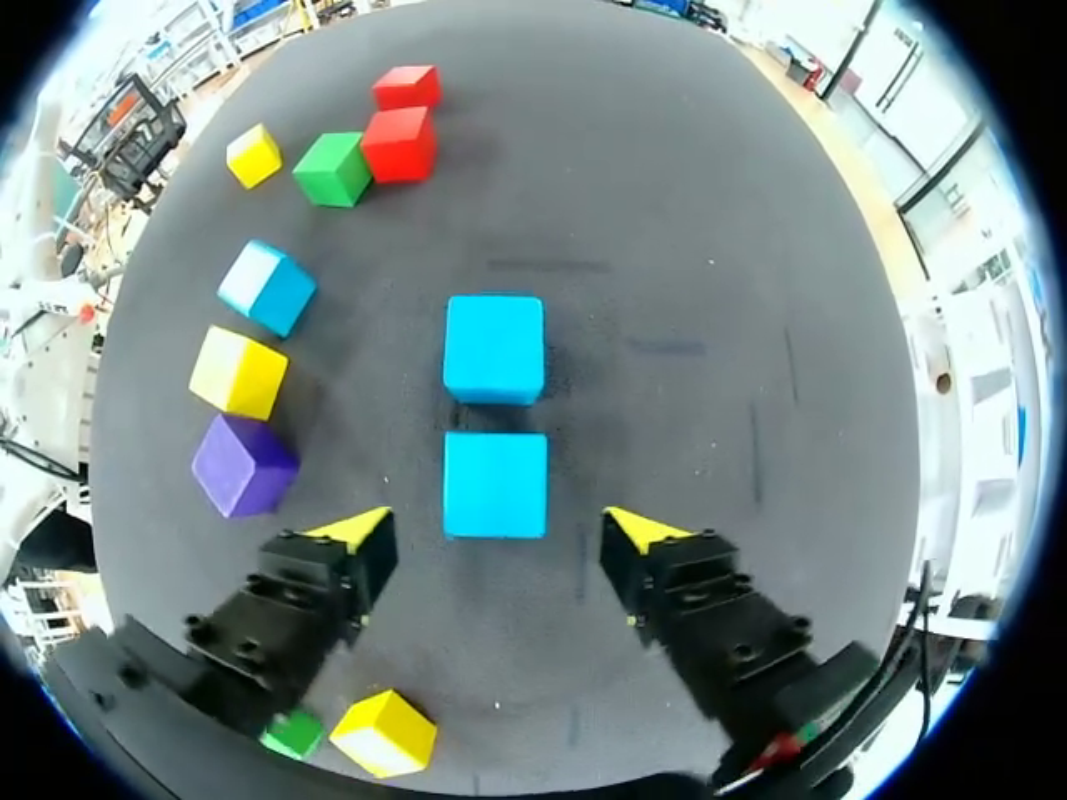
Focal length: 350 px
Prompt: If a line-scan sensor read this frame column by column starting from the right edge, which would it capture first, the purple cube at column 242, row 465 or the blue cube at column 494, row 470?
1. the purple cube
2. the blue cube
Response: 2

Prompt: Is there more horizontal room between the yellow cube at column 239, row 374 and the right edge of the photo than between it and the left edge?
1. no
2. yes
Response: 2

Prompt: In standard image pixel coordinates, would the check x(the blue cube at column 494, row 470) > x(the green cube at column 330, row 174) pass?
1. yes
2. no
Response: 1

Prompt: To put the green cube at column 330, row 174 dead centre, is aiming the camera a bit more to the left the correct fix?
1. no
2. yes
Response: 2

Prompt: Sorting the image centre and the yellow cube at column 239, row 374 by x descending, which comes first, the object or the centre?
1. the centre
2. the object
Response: 1

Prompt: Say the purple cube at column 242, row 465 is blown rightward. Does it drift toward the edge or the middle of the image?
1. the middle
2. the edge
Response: 1

